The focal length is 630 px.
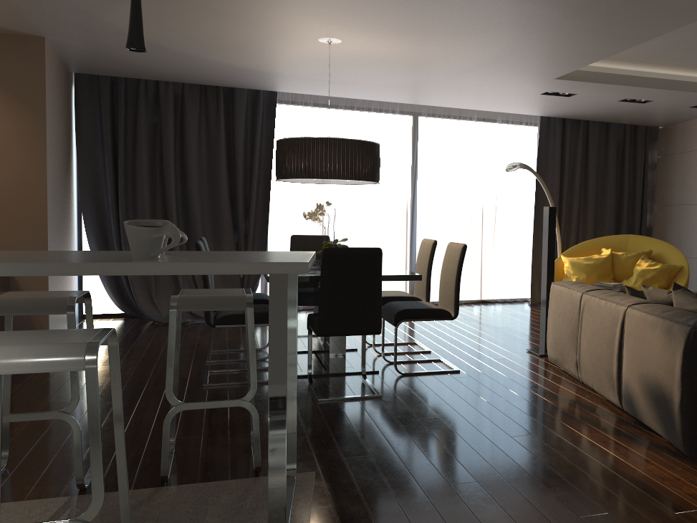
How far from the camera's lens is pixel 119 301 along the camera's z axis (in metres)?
7.05

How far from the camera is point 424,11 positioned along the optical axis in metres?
4.07

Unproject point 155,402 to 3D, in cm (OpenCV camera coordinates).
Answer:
(-116, 86, 401)

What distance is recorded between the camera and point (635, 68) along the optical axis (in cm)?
598

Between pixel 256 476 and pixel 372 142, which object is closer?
pixel 256 476

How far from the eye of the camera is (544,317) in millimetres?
5268

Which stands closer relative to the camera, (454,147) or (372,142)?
(372,142)

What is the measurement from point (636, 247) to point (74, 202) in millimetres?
6086

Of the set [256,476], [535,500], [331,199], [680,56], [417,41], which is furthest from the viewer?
[331,199]

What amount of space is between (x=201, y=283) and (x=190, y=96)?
2.03 meters

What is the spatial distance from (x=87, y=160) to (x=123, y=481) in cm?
541

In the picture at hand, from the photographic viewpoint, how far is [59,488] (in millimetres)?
2806

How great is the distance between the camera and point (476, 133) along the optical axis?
325 inches

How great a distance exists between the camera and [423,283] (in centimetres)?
541

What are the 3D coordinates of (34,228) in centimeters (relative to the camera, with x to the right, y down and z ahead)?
(-246, -26, 530)

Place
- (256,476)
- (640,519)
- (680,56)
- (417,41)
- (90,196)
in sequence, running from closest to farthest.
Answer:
1. (640,519)
2. (256,476)
3. (417,41)
4. (680,56)
5. (90,196)

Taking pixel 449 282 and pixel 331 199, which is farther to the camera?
pixel 331 199

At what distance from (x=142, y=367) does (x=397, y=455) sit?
101 inches

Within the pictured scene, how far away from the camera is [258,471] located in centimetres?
290

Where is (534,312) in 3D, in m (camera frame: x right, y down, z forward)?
(2.29, 0.64, 7.62)

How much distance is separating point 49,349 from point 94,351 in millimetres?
108

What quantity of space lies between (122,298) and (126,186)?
3.91ft

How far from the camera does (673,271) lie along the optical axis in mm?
6258
